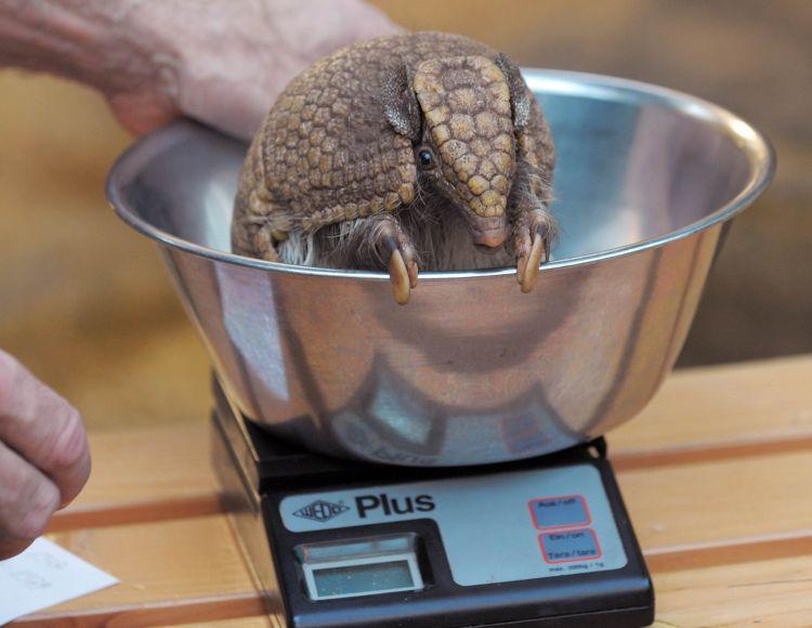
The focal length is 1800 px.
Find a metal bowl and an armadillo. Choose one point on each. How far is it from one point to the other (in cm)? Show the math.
Metal bowl: at (465, 319), depth: about 62.9 cm
Armadillo: at (401, 165), depth: about 64.0 cm
Difference in the image plane: about 5.9 cm
Depth difference = 64.0 - 62.9 = 1.1 cm
Distance = sqrt(difference in the image plane^2 + depth difference^2) = sqrt(5.9^2 + 1.1^2) = 6.0 cm
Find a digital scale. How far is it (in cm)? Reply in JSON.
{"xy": [430, 538], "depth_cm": 67.9}
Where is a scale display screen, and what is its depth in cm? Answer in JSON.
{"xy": [361, 567], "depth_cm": 67.0}
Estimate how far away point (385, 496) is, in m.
0.694
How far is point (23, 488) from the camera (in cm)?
61.1
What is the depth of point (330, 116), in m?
0.665
